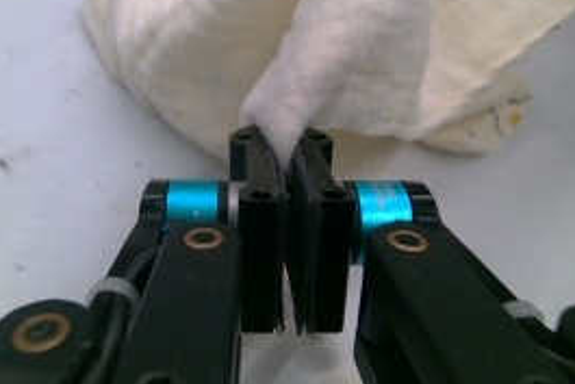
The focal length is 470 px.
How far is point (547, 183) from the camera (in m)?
0.19
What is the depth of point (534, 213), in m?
0.18
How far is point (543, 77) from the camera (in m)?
0.22
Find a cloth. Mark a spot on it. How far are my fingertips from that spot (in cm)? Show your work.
Where the fingertips would meet: pixel (270, 172), depth ~ 11.4 cm
Cloth: pixel (302, 18), depth ~ 10.9 cm
Ahead = object depth - fingertip depth = 10.9 - 11.4 = -0.5 cm
Right of the fingertips ~ 0.7 cm
Down from the fingertips ~ -3.6 cm
Total distance = sqrt(ahead**2 + right**2 + down**2) = sqrt((-0.5)**2 + 0.7**2 + (-3.6)**2) = 3.7 cm
